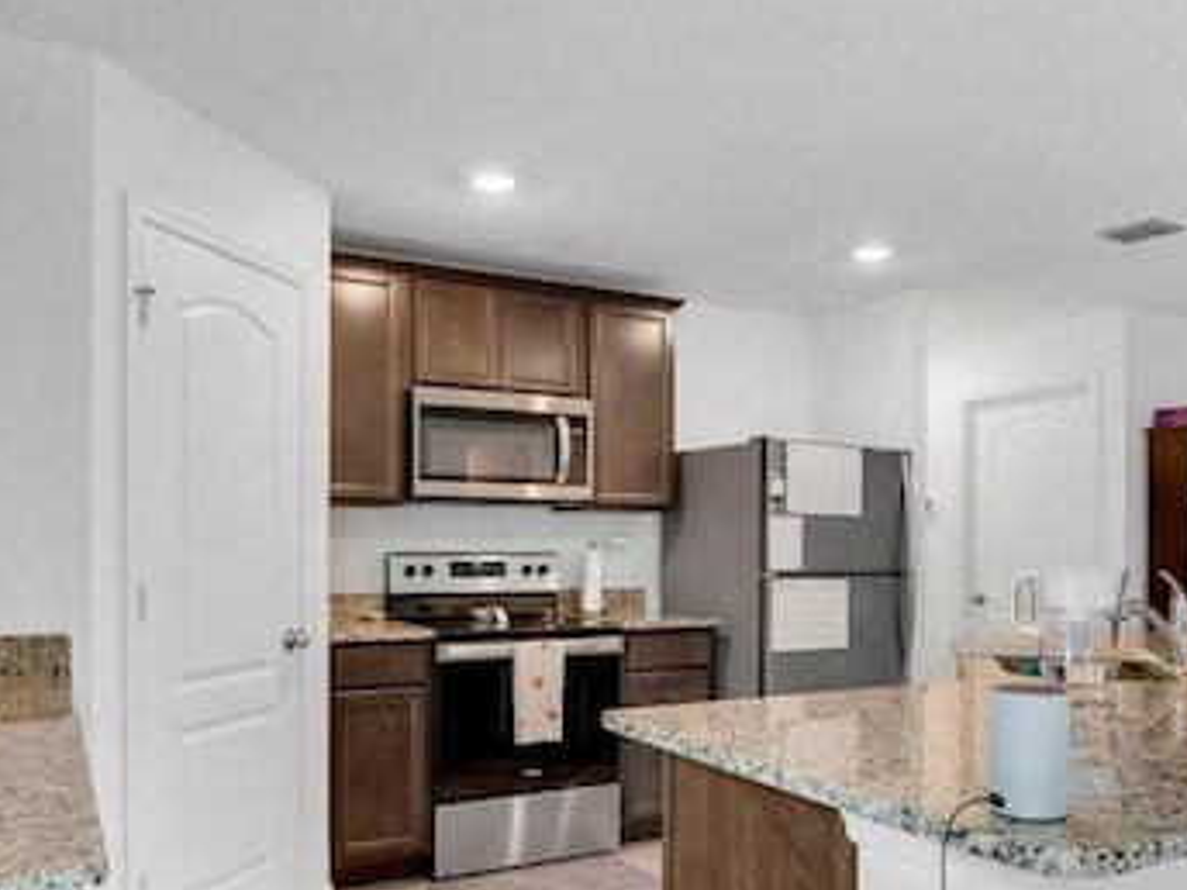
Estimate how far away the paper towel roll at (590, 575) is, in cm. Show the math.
Edges: (592, 543), (591, 615)
True size ≈ 31.1 cm
Size in the image = √((592 - 591)² + (615 - 543)²) = 72 px
Focal length ≈ 1100 px
Depth = focal length · true size / size in the image = 1100 · 31.1 / 72 = 475.1 cm
